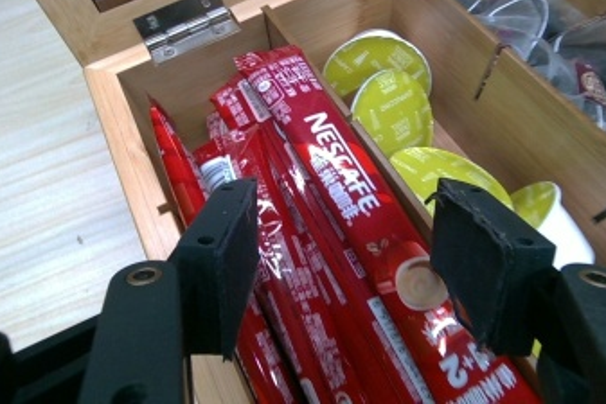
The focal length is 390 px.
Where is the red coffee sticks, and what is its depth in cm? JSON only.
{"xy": [338, 234], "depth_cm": 12.1}
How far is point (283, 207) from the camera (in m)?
0.125
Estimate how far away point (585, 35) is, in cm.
16.5
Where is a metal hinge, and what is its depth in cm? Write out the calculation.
Position in the image: (180, 24)
Endpoints: (144, 43), (227, 8)
Size in the image = sqrt((227 - 144)^2 + (43 - 8)^2) = 90 px
True size: about 3.8 cm
Depth = focal length * true size / size in the image = 390 * 3.8 / 90 = 16.5 cm
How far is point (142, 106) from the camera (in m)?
0.167
